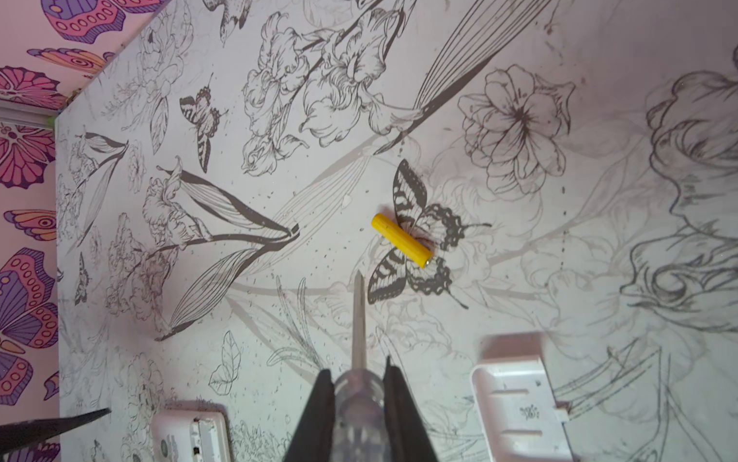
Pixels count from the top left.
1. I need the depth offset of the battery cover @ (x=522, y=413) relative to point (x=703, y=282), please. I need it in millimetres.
39
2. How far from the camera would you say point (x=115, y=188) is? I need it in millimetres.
456
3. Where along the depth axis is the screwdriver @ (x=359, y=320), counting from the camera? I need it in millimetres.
132
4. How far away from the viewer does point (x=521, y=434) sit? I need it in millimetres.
179
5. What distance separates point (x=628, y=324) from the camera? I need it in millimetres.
153
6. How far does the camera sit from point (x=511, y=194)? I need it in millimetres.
175
